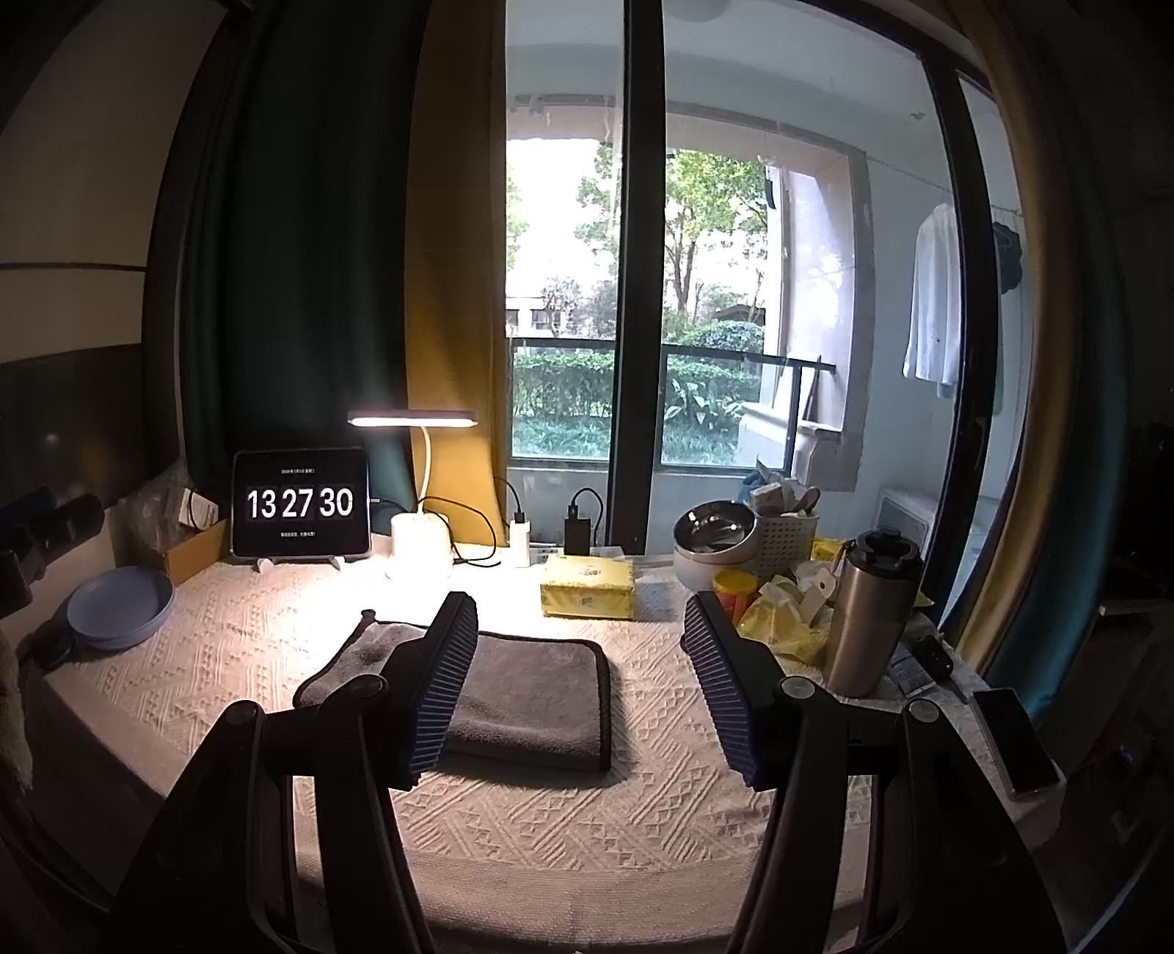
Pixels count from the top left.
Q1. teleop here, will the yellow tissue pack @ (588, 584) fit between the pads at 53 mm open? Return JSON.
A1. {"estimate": false}

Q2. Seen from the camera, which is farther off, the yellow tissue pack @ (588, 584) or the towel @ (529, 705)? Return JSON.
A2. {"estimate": "yellow tissue pack"}

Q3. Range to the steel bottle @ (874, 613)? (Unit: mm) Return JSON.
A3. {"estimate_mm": 351}

